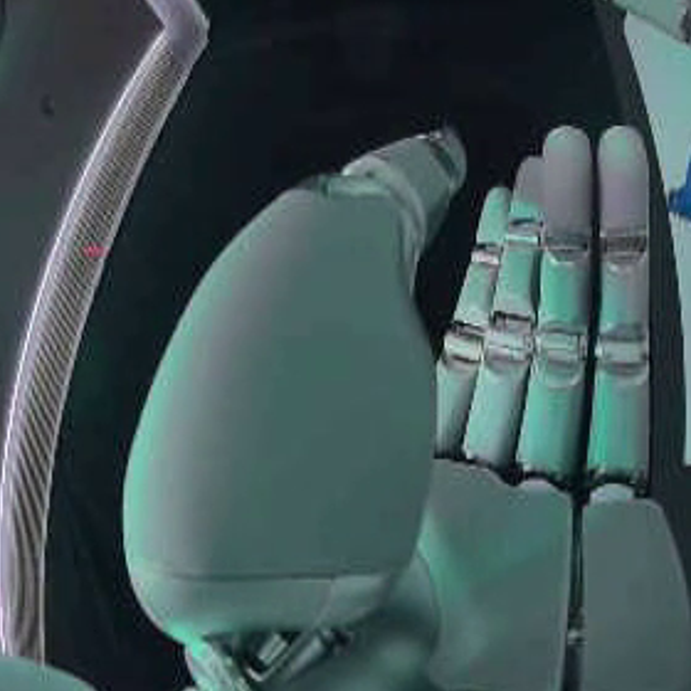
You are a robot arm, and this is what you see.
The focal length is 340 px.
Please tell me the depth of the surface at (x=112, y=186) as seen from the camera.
1056 mm
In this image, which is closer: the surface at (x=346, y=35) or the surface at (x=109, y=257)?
The surface at (x=346, y=35)
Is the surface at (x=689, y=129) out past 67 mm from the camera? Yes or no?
Yes
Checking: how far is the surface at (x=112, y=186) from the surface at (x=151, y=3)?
654 mm
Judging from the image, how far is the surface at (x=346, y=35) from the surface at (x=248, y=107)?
377 mm
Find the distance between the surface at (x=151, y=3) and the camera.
998 mm
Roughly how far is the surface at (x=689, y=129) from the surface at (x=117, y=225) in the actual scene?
1486 mm
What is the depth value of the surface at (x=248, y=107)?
982 mm
